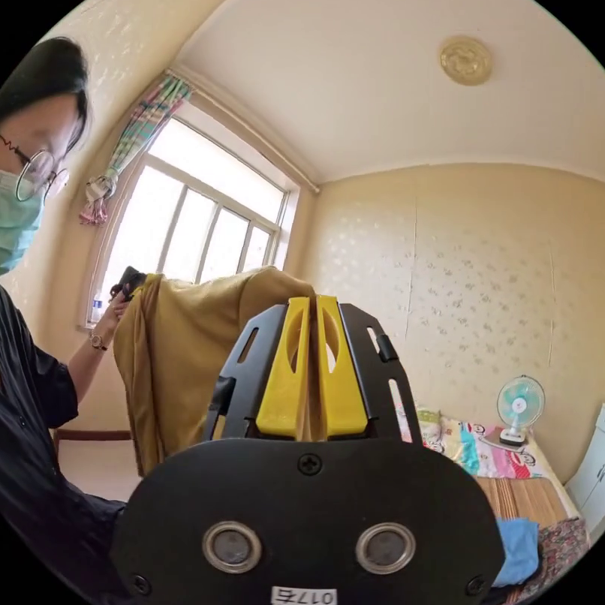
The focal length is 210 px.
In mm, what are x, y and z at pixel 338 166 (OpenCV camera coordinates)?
(464, -1770, 2390)

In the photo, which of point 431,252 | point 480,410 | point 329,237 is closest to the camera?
point 480,410

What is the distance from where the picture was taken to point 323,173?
2565 mm

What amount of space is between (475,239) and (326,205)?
1847mm

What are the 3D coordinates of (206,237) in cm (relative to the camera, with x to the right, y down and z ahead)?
(-92.5, -62.5, 186.5)

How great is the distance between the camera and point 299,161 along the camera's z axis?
2.367 metres

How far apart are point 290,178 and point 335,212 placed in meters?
0.707

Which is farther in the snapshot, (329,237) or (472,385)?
(329,237)

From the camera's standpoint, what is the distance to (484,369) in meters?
1.328

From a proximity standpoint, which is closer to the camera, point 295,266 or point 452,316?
point 452,316

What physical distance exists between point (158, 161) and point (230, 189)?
83.6cm

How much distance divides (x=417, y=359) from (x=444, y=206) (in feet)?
5.081

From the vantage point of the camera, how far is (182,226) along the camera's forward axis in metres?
1.666

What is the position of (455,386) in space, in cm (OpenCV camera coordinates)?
(132.8, 72.8, 146.1)

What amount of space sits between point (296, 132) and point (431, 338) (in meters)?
2.569

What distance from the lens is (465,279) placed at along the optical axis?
1.558 metres

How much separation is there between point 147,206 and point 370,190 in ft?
7.763

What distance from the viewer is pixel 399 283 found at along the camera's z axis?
1942mm

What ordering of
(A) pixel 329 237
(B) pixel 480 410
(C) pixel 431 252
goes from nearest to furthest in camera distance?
1. (B) pixel 480 410
2. (C) pixel 431 252
3. (A) pixel 329 237

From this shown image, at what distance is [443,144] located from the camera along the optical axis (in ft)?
5.074

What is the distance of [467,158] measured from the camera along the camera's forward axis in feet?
5.052

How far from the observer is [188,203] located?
5.529 ft

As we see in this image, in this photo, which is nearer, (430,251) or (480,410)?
(480,410)
